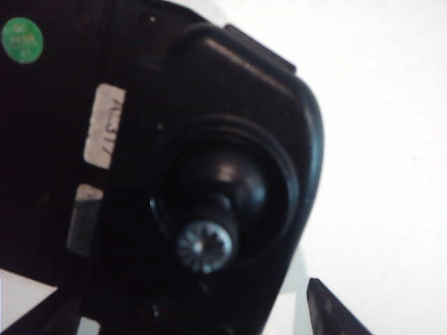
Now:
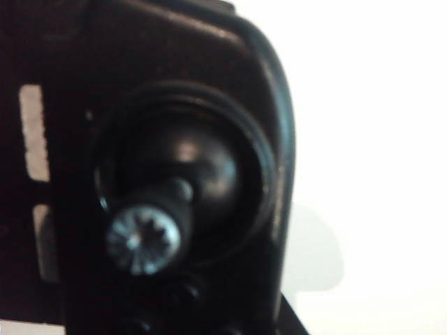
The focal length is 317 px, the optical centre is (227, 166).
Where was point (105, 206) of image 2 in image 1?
moved
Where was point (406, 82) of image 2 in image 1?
out of view
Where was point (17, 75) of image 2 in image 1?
moved
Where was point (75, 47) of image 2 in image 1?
moved
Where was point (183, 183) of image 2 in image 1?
moved
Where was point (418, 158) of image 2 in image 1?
out of view
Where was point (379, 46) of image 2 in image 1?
out of view
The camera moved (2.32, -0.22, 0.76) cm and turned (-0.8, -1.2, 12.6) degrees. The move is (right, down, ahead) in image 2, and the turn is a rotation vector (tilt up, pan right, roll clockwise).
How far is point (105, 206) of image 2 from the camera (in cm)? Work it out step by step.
Match in image 1: it moved, so can't triangulate
Depth by eye ≈ 5.8 cm
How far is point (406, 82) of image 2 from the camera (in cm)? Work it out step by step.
Match in image 1: out of view, so can't triangulate
Depth by eye ≈ 8.0 cm
